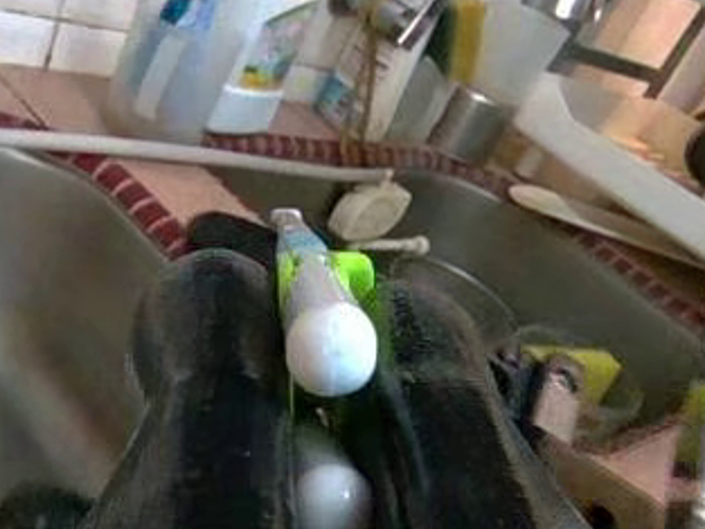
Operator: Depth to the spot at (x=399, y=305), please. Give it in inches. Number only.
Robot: 3.7
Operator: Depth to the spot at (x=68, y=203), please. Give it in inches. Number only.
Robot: 19.6
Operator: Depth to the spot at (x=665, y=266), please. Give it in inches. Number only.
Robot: 33.6
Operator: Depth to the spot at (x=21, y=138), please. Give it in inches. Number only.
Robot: 19.0
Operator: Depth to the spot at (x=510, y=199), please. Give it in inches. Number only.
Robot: 33.9
